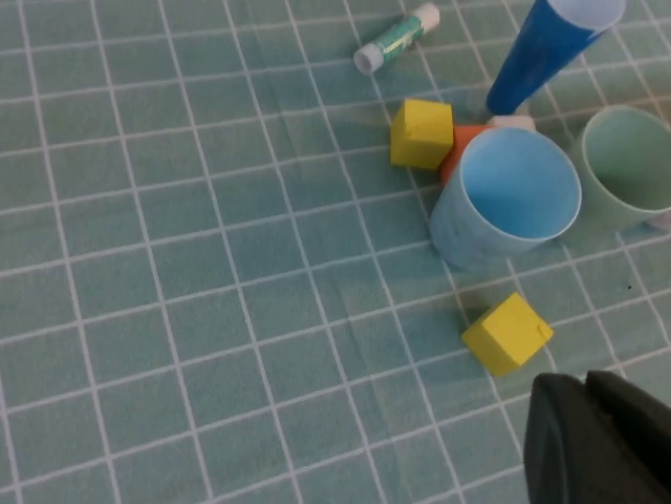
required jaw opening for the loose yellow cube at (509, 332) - 4.8 cm
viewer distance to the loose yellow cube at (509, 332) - 39.5 cm
